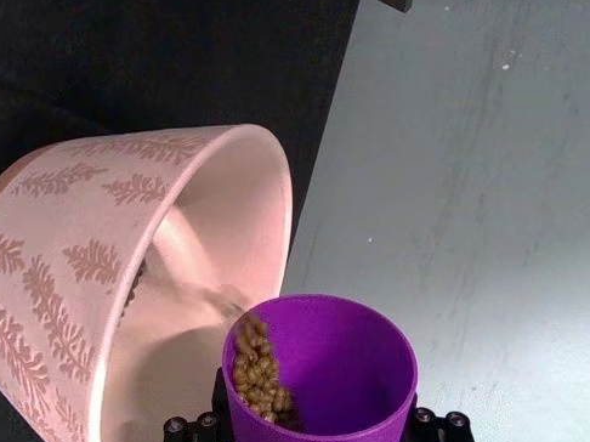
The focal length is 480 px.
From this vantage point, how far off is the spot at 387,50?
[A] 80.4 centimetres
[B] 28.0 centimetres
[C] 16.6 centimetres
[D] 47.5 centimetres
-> [A] 80.4 centimetres
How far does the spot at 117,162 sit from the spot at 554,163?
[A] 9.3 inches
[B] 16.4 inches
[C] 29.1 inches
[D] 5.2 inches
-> [C] 29.1 inches
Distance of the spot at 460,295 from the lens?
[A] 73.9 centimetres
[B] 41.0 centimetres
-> [A] 73.9 centimetres
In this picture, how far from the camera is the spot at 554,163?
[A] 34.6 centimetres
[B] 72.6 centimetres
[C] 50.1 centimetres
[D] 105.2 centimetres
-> [B] 72.6 centimetres
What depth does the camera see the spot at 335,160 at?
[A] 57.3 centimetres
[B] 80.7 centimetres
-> [B] 80.7 centimetres
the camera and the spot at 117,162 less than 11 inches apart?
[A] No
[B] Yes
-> [B] Yes
